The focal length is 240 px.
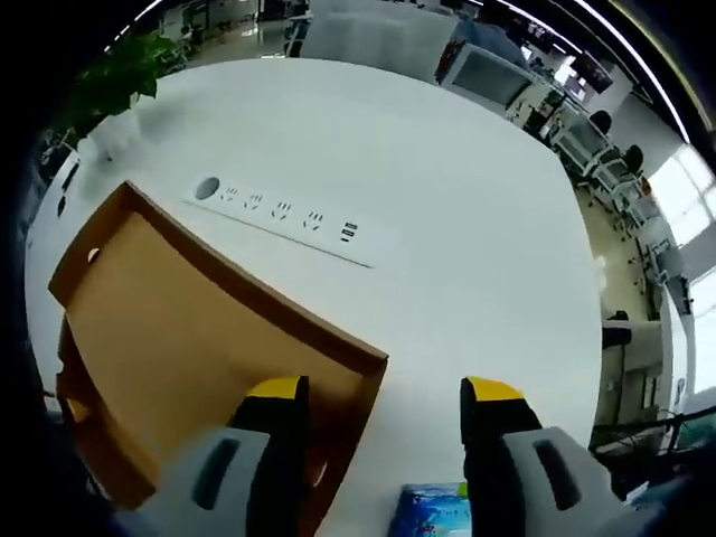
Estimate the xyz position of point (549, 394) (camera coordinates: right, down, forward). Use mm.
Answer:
(239, 166, 224)

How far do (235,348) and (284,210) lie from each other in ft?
0.586

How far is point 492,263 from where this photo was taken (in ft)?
0.925

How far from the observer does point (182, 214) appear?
230 millimetres

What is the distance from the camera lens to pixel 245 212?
0.248 m

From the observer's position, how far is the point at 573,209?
1.325 ft

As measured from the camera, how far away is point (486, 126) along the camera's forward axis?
44.8cm

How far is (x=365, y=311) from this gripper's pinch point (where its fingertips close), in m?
0.105

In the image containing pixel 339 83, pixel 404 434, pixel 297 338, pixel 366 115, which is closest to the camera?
pixel 297 338

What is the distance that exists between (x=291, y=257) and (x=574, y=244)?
1.665ft

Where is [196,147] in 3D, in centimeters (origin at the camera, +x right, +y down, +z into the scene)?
(-31.0, -21.9, 27.8)

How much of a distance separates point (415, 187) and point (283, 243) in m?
0.188

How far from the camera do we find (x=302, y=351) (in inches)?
5.69

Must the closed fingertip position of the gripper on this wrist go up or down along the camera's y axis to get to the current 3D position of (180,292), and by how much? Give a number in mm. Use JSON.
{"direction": "up", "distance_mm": 41}

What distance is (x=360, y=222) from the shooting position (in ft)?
0.881

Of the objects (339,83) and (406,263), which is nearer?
(406,263)

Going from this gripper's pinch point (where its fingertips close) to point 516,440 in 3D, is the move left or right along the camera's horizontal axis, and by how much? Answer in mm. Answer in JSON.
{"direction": "right", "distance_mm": 32}

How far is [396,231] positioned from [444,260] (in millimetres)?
66

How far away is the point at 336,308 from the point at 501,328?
0.193 metres

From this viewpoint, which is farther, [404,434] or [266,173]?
[266,173]

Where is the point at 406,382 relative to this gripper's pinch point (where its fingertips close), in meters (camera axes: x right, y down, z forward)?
(0.019, 0.050, 0.081)

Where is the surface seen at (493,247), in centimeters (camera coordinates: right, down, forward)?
(16.3, -3.4, 29.3)

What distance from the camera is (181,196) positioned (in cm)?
23.9

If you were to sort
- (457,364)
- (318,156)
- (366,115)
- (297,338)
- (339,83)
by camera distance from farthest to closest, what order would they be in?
(339,83) → (366,115) → (318,156) → (457,364) → (297,338)

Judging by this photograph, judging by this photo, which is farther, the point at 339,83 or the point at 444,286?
the point at 339,83

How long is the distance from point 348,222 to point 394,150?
0.160m

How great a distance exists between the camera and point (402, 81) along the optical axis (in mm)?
476
